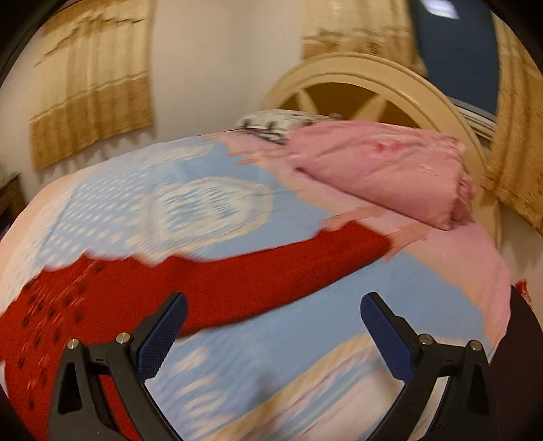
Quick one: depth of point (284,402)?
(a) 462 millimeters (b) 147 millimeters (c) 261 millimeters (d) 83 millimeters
(b)
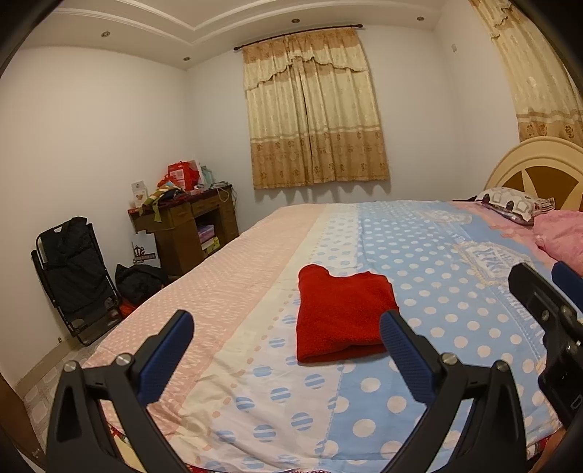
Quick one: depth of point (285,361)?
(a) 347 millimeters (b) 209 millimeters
(a)
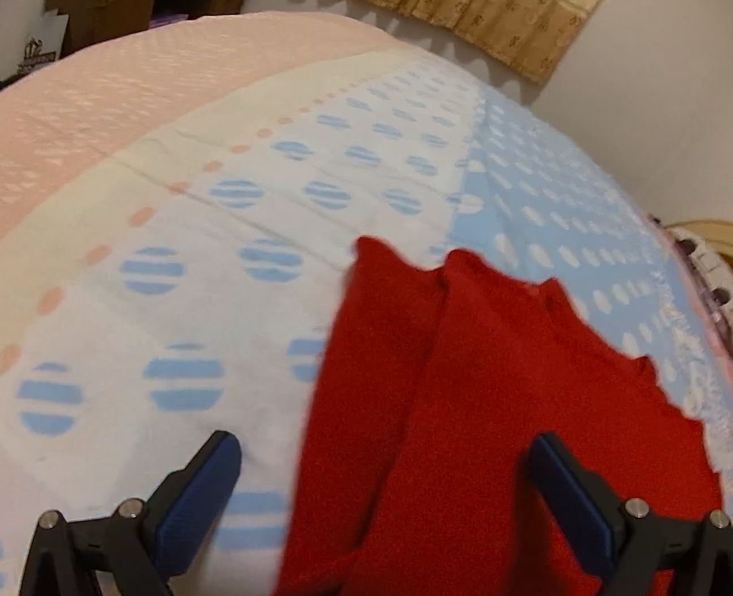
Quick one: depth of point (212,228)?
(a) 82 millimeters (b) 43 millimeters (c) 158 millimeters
(c)
